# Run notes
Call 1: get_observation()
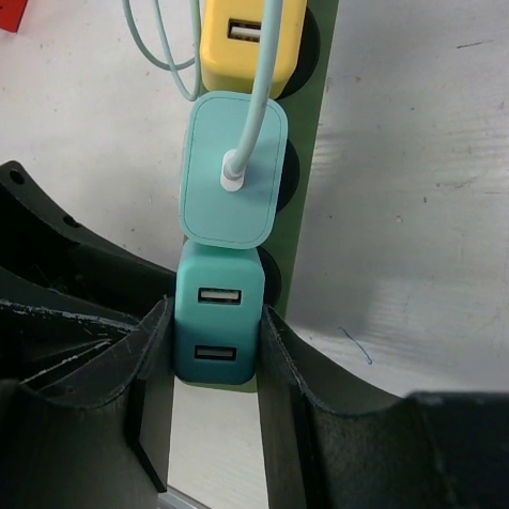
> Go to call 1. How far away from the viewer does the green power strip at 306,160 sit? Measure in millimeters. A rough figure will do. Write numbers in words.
One hundred forty-nine millimetres.
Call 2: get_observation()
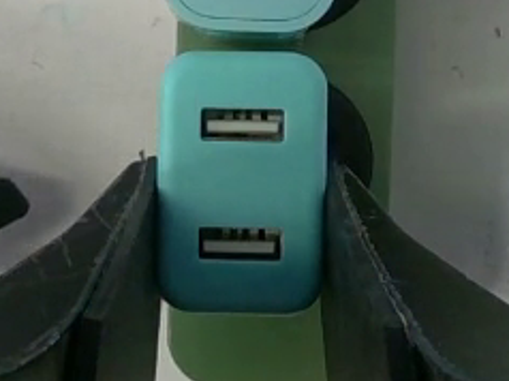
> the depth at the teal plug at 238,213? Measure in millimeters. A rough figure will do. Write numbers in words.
One hundred thirty millimetres.
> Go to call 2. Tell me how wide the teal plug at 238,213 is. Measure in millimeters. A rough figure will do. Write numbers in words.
Twenty-six millimetres.
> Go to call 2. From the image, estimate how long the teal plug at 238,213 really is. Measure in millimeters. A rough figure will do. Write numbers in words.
Forty-one millimetres.
